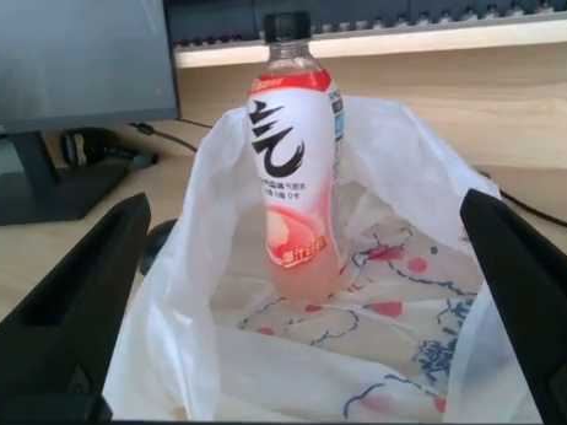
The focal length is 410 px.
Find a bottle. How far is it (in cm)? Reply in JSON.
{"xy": [296, 105], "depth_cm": 24.7}
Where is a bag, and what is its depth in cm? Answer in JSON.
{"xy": [394, 354], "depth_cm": 26.7}
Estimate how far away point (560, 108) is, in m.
0.464
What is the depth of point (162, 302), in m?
0.254
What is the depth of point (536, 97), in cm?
46.8
